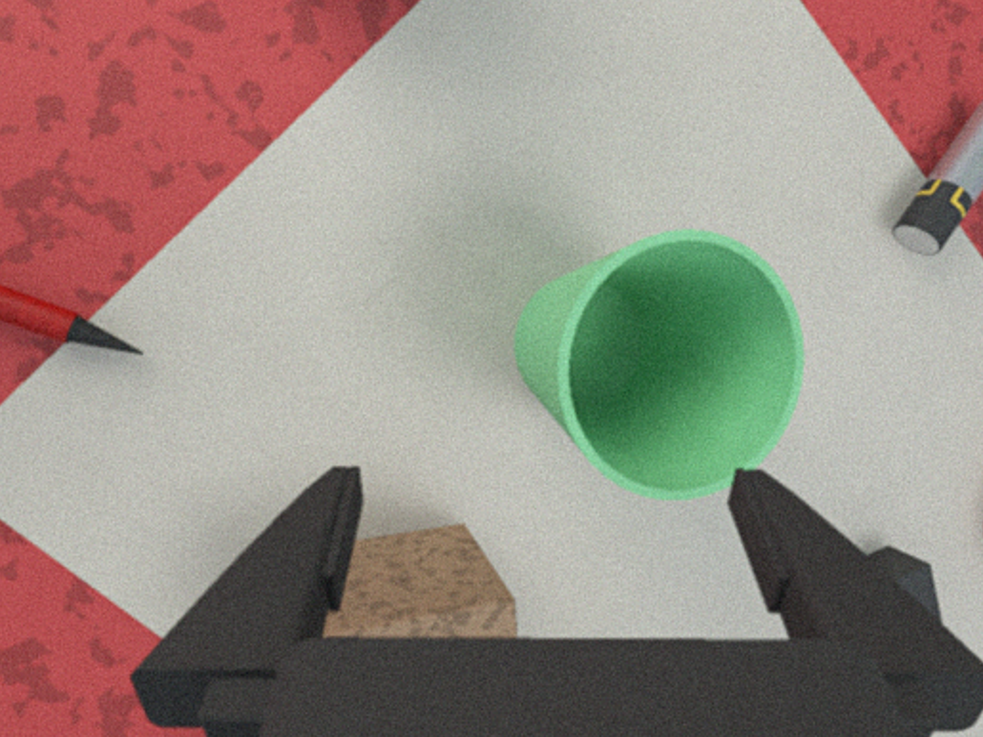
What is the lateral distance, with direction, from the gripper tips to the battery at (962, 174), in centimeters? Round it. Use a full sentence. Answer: Compared with the fingertips, the battery at (962, 174) sits off to the side by 18 cm to the right.
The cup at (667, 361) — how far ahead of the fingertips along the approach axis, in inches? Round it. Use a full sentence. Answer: To be level with the cup at (667, 361), the gripper must still advance 5 in.
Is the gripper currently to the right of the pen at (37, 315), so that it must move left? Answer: yes
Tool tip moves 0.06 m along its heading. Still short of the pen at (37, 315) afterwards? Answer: yes
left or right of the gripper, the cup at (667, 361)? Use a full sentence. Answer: To line up with the cup at (667, 361), the gripper must shift right.
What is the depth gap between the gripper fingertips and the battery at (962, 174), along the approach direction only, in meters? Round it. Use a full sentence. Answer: For the fingertips to be even with the battery at (962, 174), the arm must advance 0.20 m.
